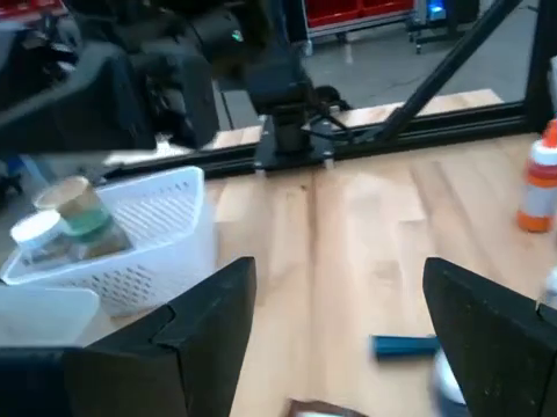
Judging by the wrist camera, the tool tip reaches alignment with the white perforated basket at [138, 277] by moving down.
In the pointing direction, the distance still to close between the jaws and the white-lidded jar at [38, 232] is 236 millimetres.
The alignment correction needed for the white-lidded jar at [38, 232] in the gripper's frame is 273 millimetres left and 87 millimetres down.
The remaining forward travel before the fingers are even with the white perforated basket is 222 millimetres.
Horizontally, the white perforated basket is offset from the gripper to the left.
